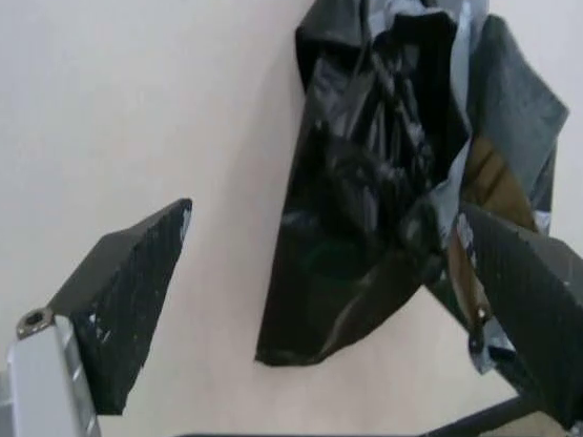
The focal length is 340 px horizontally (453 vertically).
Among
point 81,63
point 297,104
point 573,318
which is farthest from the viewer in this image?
point 297,104

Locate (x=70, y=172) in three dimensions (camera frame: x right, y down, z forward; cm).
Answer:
(-23.7, -3.7, 36.5)

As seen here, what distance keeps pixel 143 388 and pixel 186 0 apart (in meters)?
0.38

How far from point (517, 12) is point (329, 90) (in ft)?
1.11

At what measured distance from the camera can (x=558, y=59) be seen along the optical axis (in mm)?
541

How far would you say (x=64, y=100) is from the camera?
0.34m

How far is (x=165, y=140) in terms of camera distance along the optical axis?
1.269 feet

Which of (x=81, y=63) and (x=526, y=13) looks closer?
(x=81, y=63)

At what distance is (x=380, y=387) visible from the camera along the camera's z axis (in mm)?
642

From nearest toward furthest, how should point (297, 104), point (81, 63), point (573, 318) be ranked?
point (573, 318) → point (81, 63) → point (297, 104)

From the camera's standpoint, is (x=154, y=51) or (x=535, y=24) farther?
(x=535, y=24)

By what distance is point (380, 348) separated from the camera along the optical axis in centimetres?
61.1

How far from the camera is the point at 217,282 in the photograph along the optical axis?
0.47 metres

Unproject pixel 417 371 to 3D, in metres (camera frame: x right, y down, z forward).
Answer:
(0.246, 0.223, 0.662)

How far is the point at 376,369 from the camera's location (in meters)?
0.62

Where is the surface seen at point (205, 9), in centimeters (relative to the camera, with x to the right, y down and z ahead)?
(-9.1, -16.6, 35.8)

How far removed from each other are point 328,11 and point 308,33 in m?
0.03

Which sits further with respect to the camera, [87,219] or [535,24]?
[535,24]

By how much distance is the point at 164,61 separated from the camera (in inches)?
14.23

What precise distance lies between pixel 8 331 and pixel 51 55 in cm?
24.7

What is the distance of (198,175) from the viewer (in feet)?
1.35

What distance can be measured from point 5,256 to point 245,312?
0.28 m

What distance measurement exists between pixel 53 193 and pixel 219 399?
31.6 centimetres
